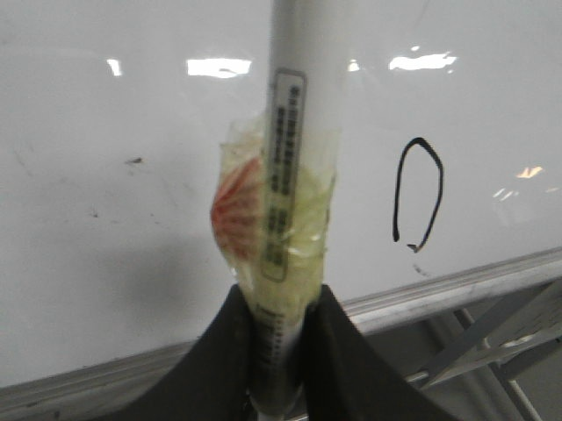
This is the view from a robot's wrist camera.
Input: How much farther than the spot at 155,381 is the spot at 481,177 from the camera?
Output: 5.0 cm, approximately.
Input: does the spot at 169,339 sit further than 40 cm away from the lens
(yes/no)
Output: No
Input: Which is closer to where the photo was taken from, the spot at 129,316 or the spot at 95,96?
Output: I'd say the spot at 95,96.
Input: What is the distance between the camera and the spot at 60,215?
Output: I'd say 14.0 cm.
Input: How much distance lies between the spot at 481,177 and the spot at 169,339, point to point?
Output: Roughly 16.4 cm.
Input: Work out how far the spot at 98,302 is from the camera's viewpoint.
Output: Depth: 15.2 cm.
